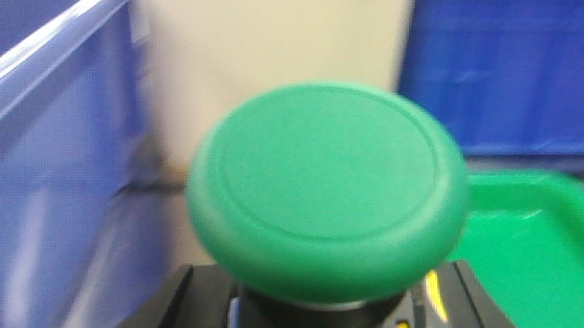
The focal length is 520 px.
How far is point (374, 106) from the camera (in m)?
0.08
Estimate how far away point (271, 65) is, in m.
0.45
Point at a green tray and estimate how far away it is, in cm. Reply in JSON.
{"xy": [560, 264], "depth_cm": 40.2}
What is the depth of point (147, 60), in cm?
44.6
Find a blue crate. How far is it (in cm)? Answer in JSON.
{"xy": [539, 49], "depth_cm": 50.2}
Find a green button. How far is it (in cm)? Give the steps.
Location: (327, 190)
Opposite edges: (187, 192), (466, 192)
Size in pixels = 466 - 187 = 279 px
True size ≈ 3.9 cm
Distance from the camera = focal length * true size / size in pixels = 520 * 3.9 / 279 = 7.3 cm
